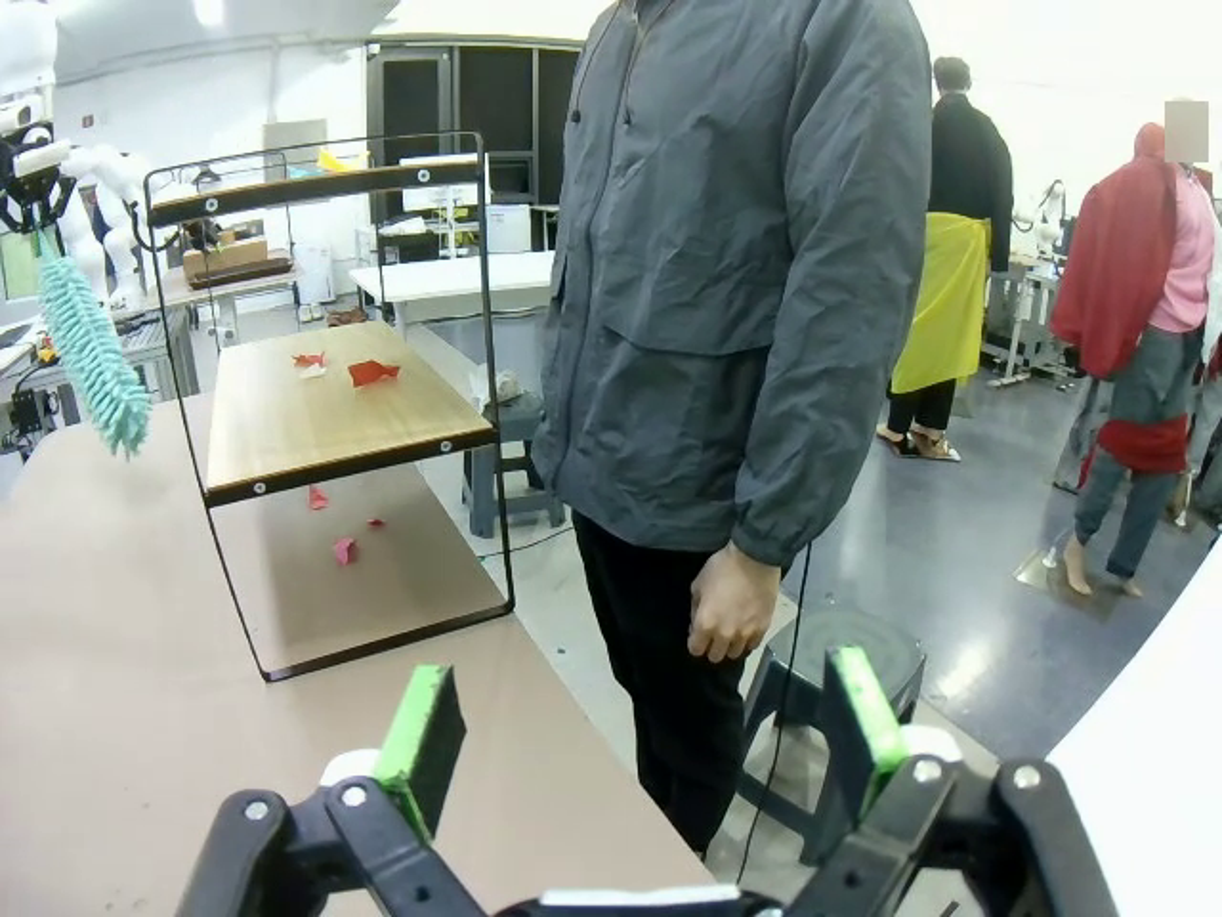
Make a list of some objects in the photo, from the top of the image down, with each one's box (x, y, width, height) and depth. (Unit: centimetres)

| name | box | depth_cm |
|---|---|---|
| red jacket | [1052, 124, 124, 254] | 153.0 |
| yellow cloth | [892, 214, 97, 180] | 246.4 |
| red paper scrap | [348, 361, 51, 27] | 57.3 |
| gray plastic stool | [462, 394, 103, 145] | 230.0 |
| white table | [0, 405, 710, 512] | 41.8 |
| red paper scrap | [332, 539, 25, 26] | 61.5 |
| gray plastic stool | [737, 609, 189, 256] | 116.8 |

